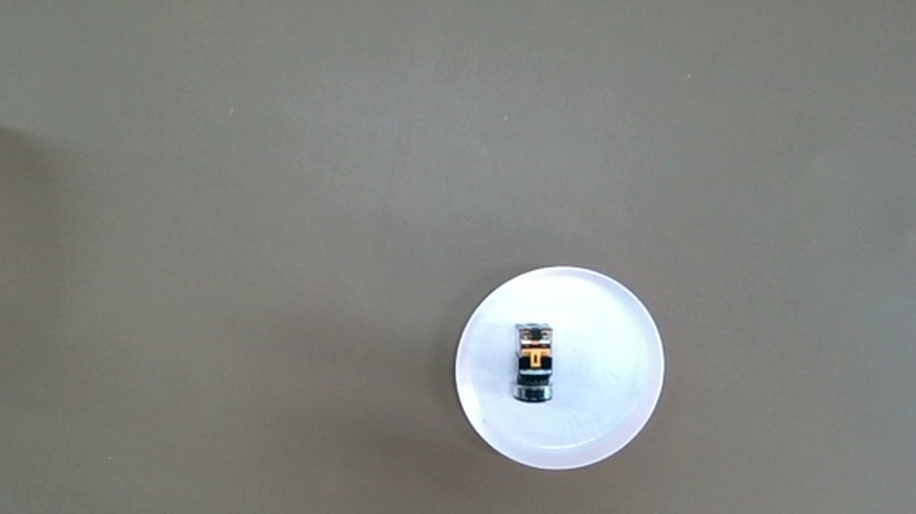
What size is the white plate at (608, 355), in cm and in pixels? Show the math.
Real size ≈ 18.7 cm
Edge pixels: (456, 368), (663, 368)
Size in pixels = 663 - 456 = 207 px
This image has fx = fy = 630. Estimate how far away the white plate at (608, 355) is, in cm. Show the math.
Distance = focal length * real size / size in pixels = 630 * 18.7 / 207 = 56.9 cm
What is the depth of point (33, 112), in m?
0.560
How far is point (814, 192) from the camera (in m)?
0.546
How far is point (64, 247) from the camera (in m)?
0.579
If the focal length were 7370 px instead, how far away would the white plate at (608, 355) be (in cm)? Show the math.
Distance = focal length * real size / size in pixels = 7370 * 18.7 / 207 = 665.8 cm
